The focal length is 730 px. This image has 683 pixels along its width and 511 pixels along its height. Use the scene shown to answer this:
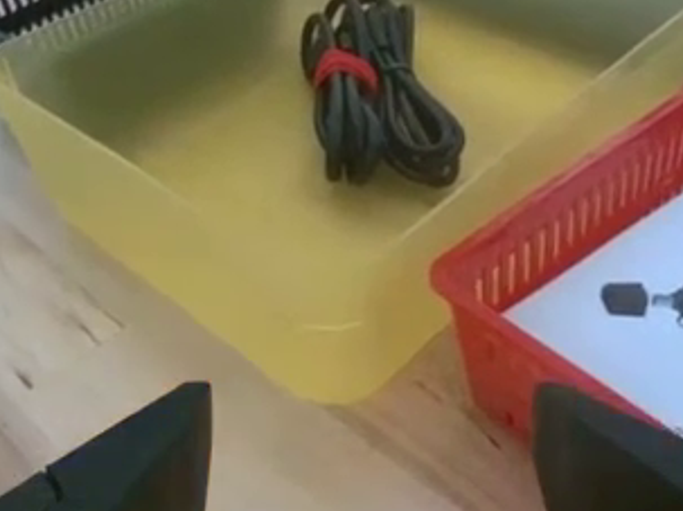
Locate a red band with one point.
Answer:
[343,64]

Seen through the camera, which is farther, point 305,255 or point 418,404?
point 305,255

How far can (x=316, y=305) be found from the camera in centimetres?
18.7

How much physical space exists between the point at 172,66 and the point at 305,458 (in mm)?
200

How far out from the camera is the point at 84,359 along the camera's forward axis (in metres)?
0.248

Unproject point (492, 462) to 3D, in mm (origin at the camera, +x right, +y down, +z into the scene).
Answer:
(44, 61, 215)

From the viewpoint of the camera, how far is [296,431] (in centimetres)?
22.4

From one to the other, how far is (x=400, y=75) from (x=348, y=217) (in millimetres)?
78

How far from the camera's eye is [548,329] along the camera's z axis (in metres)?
0.206

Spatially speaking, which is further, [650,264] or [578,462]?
[650,264]

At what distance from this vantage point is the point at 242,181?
31.6 centimetres

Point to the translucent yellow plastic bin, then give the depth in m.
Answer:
(255, 212), 0.300 m

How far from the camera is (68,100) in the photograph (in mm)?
300

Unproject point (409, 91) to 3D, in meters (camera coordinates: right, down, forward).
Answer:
(0.029, -0.072, 0.326)

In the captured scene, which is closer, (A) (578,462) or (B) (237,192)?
(A) (578,462)

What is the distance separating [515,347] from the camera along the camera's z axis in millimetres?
178

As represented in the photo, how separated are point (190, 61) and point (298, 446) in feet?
0.656

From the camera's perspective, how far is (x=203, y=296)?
9.31 inches

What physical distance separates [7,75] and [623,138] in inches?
8.66
